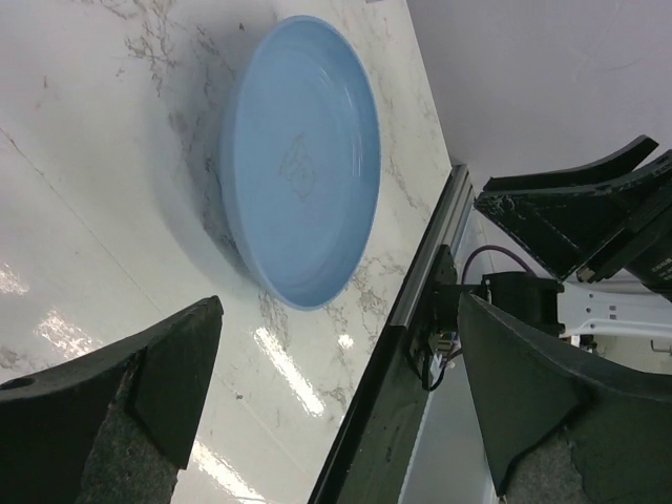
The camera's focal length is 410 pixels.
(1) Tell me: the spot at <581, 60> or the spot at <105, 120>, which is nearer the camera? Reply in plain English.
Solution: The spot at <105, 120>, by the look of it.
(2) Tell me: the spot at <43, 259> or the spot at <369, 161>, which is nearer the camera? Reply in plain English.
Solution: The spot at <43, 259>, by the look of it.
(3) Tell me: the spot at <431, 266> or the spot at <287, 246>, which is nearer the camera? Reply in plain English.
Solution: The spot at <287, 246>, by the look of it.
